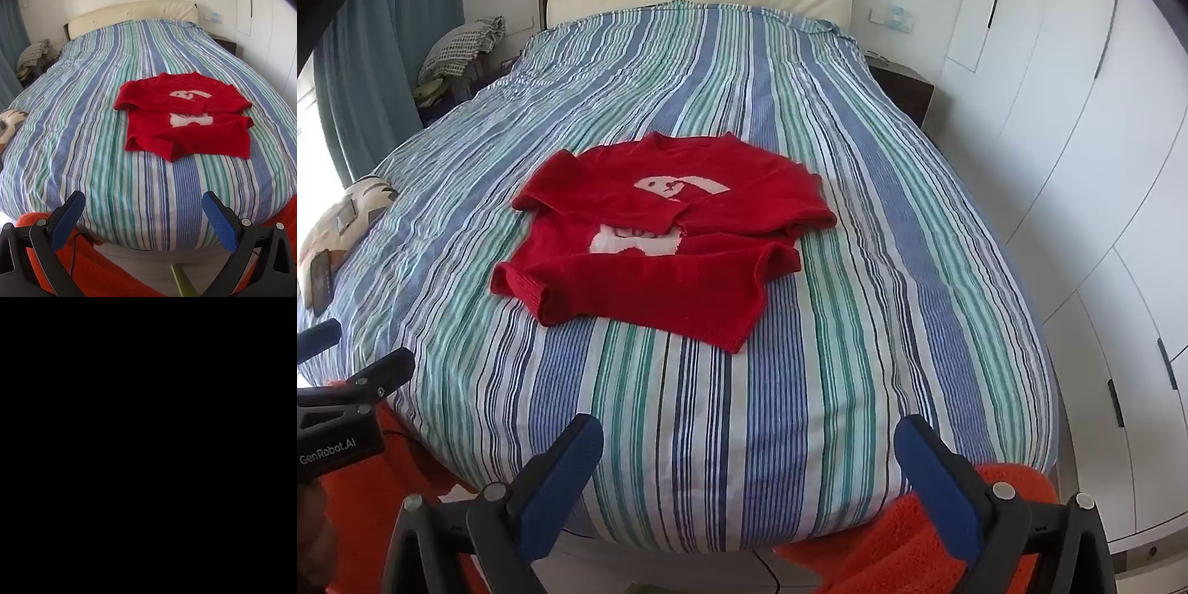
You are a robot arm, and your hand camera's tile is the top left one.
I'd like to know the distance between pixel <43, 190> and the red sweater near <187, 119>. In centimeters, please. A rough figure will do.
42
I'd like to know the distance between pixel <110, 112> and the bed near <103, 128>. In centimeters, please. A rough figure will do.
7
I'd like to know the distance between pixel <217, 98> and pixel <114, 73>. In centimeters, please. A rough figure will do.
47
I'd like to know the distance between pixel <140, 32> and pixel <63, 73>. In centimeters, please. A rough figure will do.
83
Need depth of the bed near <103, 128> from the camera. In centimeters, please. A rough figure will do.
38
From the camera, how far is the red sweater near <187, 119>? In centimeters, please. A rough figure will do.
36
